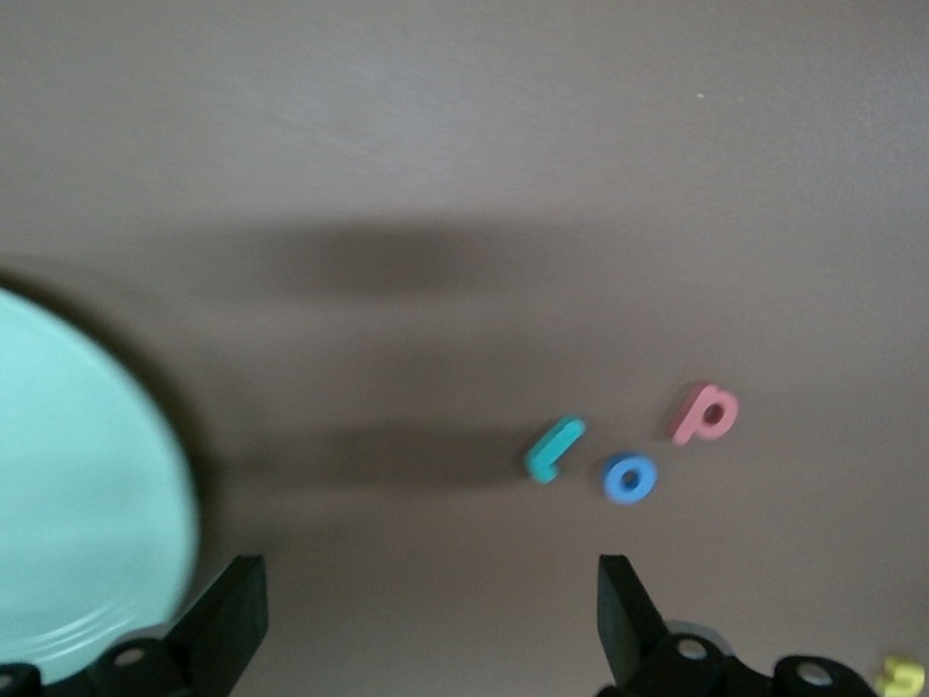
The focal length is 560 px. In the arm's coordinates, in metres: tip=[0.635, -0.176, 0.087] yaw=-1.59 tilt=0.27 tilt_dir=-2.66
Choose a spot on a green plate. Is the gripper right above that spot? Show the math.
Green plate: at (73, 492)
Going straight down, the gripper lands at: (417, 426)
Offset right in the picture ≈ -0.146 m
Offset up in the picture ≈ -0.015 m
Picture right, in the arm's axes = (cos(yaw), sin(yaw)) = (cos(-1.59), sin(-1.59)) = (-0.019, -1.000)
Picture up, in the arm's axes = (-sin(yaw), cos(yaw)) = (1.000, -0.019)
Move = offset right × picture right + offset up × picture up = -0.146 × (-0.019, -1.000) + (-0.015) × (1.000, -0.019) = (-0.012, 0.146) m
Goal = tip + move = (0.635, -0.176) + (-0.012, 0.146) = (0.623, -0.030) m
Distance to move = √((-0.012)² + 0.146²) = 0.146 m
Lined up (within 0.02 m)? 0.146 ≥ 0.02, so no
